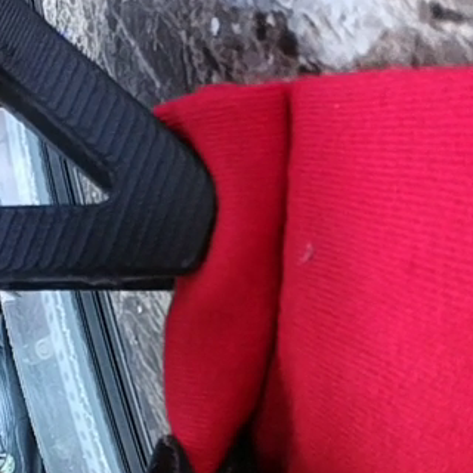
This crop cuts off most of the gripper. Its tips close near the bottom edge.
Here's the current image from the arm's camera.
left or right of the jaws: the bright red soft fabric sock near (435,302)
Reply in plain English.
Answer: The side of the gripper that the bright red soft fabric sock near (435,302) is on is the right.
